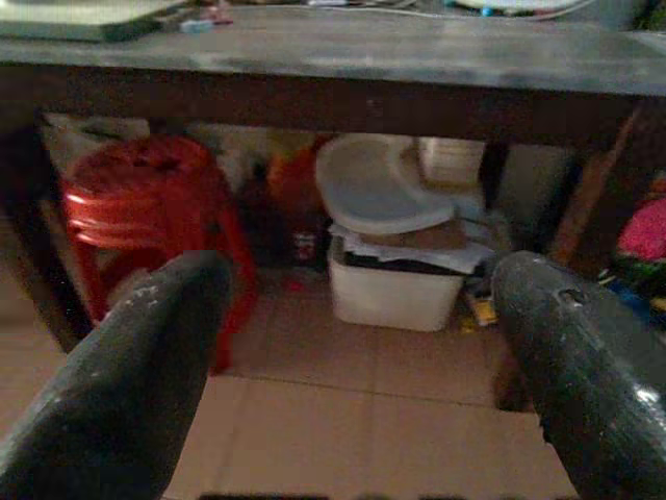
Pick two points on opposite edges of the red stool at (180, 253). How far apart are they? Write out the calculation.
Real size ~ 33.3 cm
Edge pixels: (83, 280), (243, 237)
Apparent size = sqrt((243 - 83)**2 + (280 - 237)**2) = 166 px
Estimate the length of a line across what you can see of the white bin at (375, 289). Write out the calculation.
Real size ~ 28.9 cm
Edge pixels: (331, 276), (450, 313)
Apparent size = sqrt((450 - 331)**2 + (313 - 276)**2) = 125 px
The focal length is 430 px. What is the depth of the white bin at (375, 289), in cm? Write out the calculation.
Depth = focal length * real size / apparent size = 430 * 28.9 / 125 = 99.4 cm
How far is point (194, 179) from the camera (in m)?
0.77
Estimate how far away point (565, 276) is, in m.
0.08
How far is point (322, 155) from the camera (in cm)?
110.8
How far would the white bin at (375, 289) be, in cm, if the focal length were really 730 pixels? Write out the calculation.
Depth = focal length * real size / apparent size = 730 * 28.9 / 125 = 168.8 cm
